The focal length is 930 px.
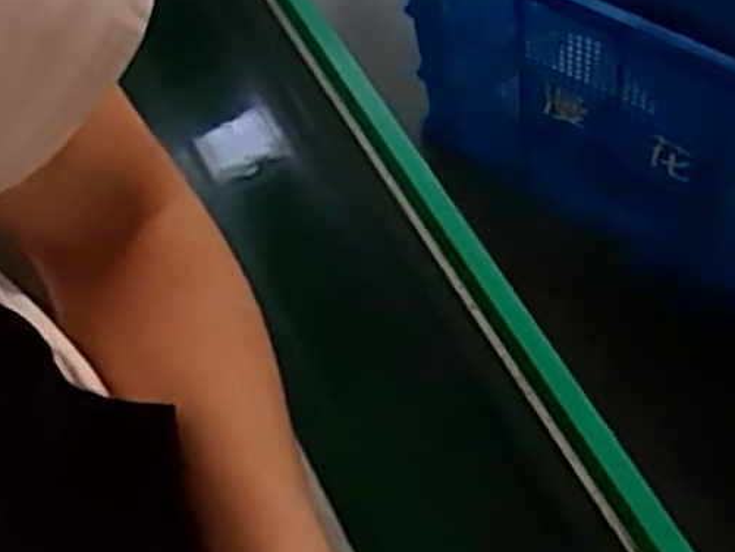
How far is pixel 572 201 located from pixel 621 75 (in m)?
0.311

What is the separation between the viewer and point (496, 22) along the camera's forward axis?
1.268m

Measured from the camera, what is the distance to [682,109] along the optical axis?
1207mm

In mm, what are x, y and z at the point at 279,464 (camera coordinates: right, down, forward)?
(-31, 69, 363)

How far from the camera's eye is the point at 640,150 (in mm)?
1325

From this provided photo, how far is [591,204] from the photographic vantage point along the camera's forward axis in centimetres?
148.7

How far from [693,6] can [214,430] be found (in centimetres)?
167.6

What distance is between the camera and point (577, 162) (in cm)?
142.6

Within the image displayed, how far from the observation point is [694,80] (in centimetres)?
114.4

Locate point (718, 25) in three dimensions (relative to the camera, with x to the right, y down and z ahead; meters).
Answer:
(0.697, -0.498, 1.755)

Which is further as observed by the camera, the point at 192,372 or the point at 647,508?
the point at 647,508

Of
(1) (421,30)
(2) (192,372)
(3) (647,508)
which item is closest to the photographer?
(2) (192,372)

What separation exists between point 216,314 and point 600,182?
3.828 feet

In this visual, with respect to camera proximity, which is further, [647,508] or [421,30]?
[421,30]

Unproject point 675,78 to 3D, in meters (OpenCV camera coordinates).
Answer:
(0.403, -0.258, 1.167)

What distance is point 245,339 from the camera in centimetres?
37.7

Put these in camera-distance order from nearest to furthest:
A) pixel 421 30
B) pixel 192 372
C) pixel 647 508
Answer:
1. pixel 192 372
2. pixel 647 508
3. pixel 421 30

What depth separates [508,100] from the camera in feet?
4.619

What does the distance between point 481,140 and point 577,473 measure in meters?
1.072

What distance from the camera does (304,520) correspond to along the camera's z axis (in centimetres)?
36.0
